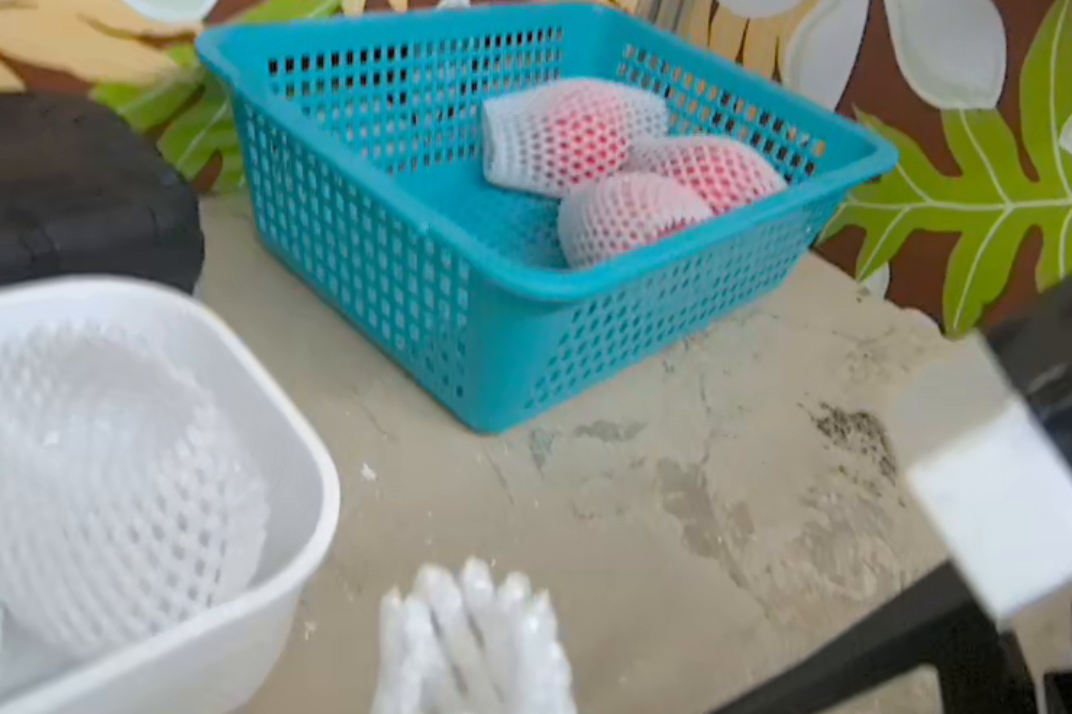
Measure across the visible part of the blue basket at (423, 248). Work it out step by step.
Actual span ~ 31.1 cm
Opposite edges: (263, 235), (845, 195)
Span in the image = sqrt((845 - 263)**2 + (235 - 195)**2) = 583 px
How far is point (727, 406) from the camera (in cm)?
52.2
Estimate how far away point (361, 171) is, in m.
0.413
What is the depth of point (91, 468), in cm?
23.4
